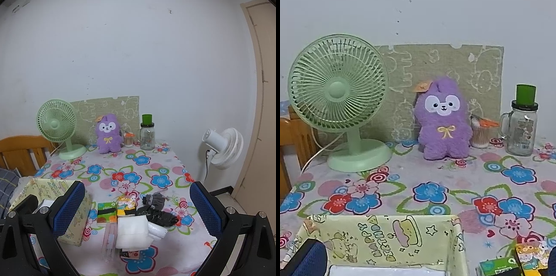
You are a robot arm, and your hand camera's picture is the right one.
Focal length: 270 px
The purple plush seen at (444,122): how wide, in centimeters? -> 13.7 cm
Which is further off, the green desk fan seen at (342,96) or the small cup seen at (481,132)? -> The small cup
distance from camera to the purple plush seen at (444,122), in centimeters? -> 67.7 cm
